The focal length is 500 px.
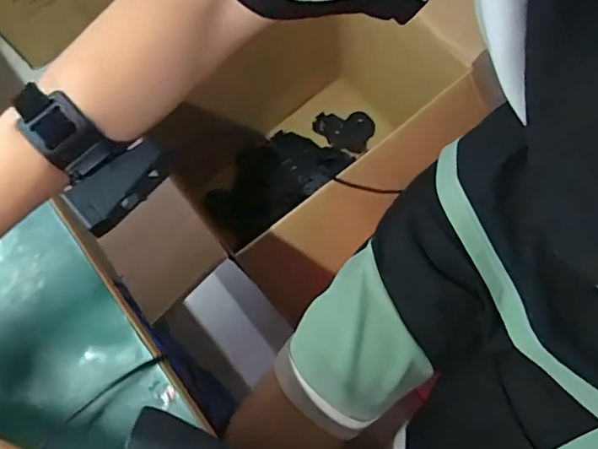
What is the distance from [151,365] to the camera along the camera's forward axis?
376 millimetres

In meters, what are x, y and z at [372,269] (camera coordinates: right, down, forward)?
(0.073, 0.045, 0.494)

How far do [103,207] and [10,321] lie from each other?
0.536 ft

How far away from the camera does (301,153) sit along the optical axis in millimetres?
1216

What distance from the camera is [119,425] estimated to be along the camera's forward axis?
0.368 metres

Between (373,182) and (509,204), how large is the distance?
0.325 metres

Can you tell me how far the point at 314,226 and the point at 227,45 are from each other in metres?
0.437

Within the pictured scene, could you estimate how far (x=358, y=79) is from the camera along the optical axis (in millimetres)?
1273

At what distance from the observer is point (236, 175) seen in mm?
1196

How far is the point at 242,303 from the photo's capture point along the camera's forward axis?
1.076m

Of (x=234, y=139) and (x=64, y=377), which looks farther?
(x=234, y=139)

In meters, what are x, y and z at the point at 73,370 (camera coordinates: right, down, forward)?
(-0.175, 0.113, 0.385)

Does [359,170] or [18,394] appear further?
[359,170]

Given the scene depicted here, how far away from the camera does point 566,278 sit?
458mm

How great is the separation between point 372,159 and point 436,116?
0.423ft

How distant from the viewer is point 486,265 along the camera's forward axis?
49.2 cm

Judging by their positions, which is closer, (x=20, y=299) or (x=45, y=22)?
(x=20, y=299)

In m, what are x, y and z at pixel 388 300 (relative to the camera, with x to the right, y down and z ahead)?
(0.087, 0.074, 0.484)

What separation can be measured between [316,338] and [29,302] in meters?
0.262

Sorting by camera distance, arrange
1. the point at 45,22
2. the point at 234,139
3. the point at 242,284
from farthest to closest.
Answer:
the point at 45,22
the point at 234,139
the point at 242,284

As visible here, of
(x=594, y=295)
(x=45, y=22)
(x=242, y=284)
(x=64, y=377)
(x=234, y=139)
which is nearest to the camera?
(x=64, y=377)

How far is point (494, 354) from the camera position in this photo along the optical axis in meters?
0.493

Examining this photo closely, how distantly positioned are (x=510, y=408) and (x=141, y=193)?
1.321ft
